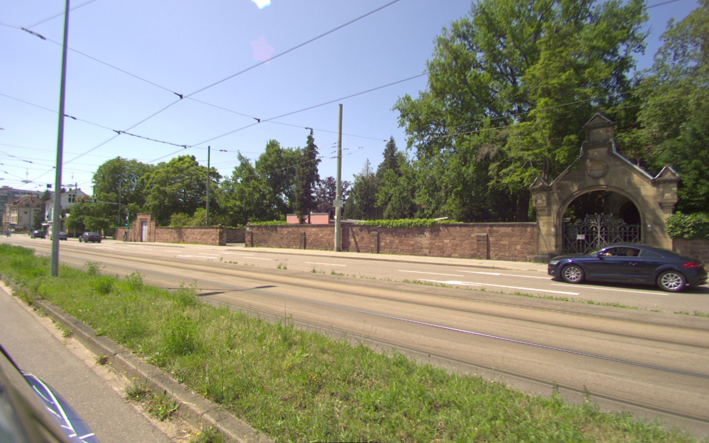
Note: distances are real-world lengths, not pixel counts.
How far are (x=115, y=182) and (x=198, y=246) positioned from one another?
36915mm

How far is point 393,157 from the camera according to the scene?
1987 inches

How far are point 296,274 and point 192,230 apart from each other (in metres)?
31.4

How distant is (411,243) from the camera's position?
22.8 meters

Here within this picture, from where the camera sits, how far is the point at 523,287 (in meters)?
11.1

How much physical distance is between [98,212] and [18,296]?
62061 millimetres

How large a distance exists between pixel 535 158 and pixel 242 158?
166 ft

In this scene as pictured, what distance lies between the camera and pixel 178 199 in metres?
54.9

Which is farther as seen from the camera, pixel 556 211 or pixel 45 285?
pixel 556 211

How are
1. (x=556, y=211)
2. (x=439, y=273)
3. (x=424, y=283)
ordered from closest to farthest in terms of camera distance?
(x=424, y=283) < (x=439, y=273) < (x=556, y=211)

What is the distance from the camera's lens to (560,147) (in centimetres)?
1755

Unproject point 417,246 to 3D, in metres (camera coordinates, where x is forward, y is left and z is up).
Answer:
(22.53, -4.19, -1.54)

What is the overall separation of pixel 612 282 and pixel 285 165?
52211 millimetres

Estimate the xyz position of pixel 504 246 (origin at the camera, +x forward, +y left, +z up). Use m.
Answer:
(19.01, -8.03, -1.33)

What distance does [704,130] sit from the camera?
14.0m

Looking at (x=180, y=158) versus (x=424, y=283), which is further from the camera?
(x=180, y=158)

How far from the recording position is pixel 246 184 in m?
60.7

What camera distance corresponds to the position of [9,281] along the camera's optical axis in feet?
31.6

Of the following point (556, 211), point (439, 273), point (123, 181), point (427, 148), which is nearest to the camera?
point (439, 273)

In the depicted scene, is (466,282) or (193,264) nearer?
(466,282)

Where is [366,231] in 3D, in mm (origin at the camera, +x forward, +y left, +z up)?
(25156, -1165, -751)

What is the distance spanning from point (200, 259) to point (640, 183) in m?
22.7

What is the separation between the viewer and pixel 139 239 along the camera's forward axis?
51608 millimetres
